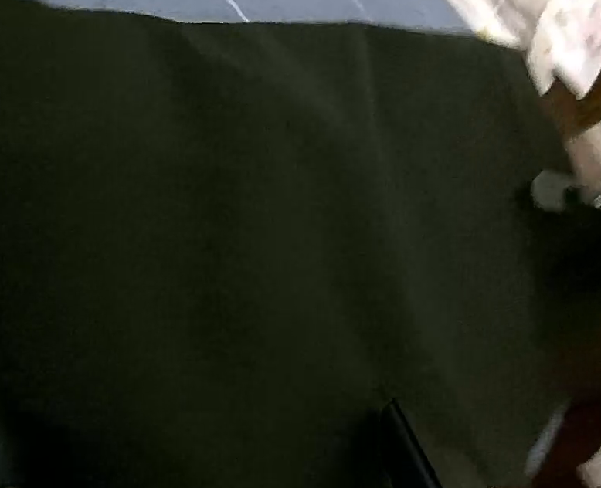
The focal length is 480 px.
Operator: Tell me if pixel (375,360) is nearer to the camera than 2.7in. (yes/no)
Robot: No
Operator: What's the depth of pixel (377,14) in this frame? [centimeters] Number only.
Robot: 32.6
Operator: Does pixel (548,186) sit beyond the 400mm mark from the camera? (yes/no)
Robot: No
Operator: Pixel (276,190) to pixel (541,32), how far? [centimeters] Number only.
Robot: 83.7
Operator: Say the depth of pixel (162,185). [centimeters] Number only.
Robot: 13.0
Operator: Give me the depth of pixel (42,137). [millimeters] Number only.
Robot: 115
